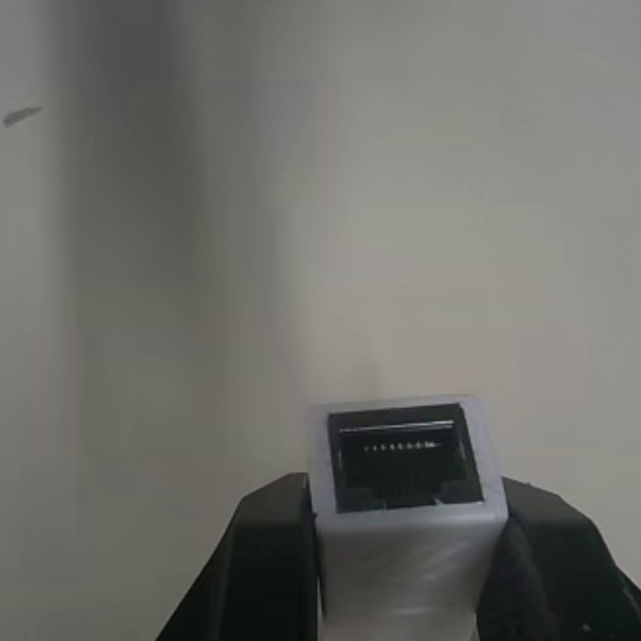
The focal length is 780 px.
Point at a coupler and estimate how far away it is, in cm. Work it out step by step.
Position in the image: (402, 514)
Opposite edges: (317, 534), (505, 521)
Size in the image = sqrt((505 - 317)^2 + (534 - 521)^2) = 188 px
Physical size ≈ 2.0 cm
Depth = focal length * physical size / size in the image = 780 * 2.0 / 188 = 8.3 cm
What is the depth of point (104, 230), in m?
0.14
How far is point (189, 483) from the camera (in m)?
0.12
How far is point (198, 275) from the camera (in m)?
0.13
